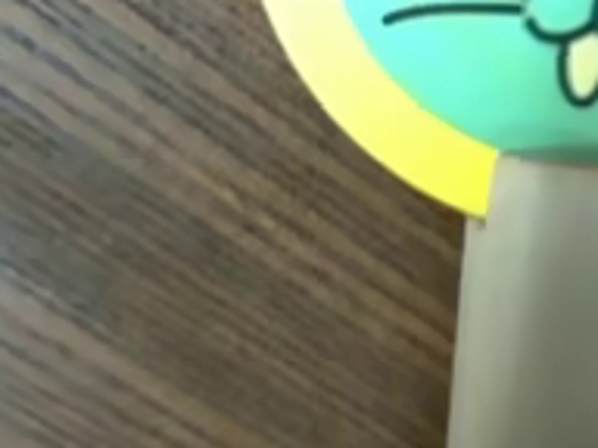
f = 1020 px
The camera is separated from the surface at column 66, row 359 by 98 mm.
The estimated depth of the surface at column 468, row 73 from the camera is 72 mm.
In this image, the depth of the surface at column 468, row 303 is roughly 79 mm.
